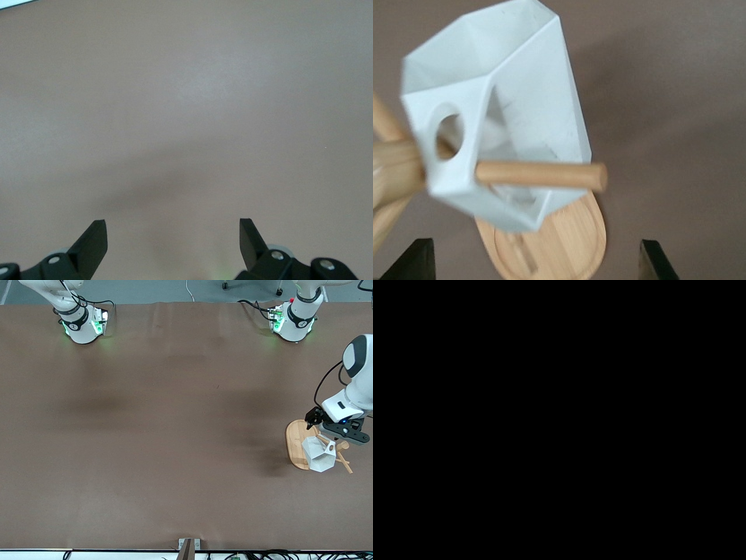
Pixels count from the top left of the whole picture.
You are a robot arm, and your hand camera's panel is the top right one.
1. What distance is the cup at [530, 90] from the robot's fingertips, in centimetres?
8.0 cm away.
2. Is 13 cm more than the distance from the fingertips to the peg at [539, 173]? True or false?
True
